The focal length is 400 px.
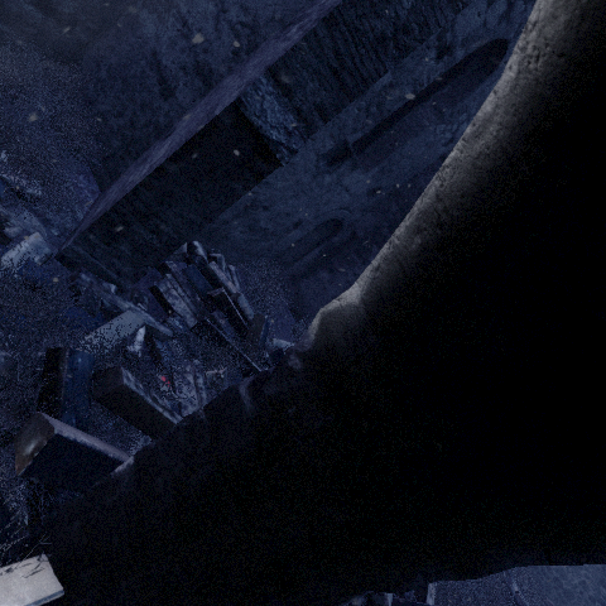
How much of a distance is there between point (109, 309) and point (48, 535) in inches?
82.4

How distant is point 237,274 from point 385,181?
323 centimetres

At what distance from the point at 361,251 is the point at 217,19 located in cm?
460

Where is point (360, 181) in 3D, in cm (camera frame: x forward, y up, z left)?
(700, 210, -102)

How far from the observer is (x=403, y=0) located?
3106 millimetres

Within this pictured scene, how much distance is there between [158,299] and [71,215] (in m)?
1.18

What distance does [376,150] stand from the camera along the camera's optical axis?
683cm

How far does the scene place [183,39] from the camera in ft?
15.9

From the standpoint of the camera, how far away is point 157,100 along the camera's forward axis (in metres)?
4.89

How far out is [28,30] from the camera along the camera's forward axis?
497cm

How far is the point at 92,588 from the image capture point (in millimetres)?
1708

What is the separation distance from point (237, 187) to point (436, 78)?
3.82m

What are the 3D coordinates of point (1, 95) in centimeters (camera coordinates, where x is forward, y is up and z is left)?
(428, 209, 302)

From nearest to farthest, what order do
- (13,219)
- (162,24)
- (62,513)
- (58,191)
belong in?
(62,513) < (13,219) < (58,191) < (162,24)

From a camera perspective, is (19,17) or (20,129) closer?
(20,129)

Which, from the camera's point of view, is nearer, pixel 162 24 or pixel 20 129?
pixel 20 129

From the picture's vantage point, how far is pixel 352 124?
5.55 metres

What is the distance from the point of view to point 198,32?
4.78 m

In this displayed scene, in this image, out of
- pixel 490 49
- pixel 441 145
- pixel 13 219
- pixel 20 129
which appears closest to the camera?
pixel 13 219

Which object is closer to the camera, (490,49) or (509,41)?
(509,41)

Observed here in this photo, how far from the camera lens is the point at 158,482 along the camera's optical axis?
168cm

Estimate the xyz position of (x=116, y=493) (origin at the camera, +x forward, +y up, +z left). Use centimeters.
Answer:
(177, -82, 79)

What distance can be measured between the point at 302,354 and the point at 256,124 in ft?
7.59
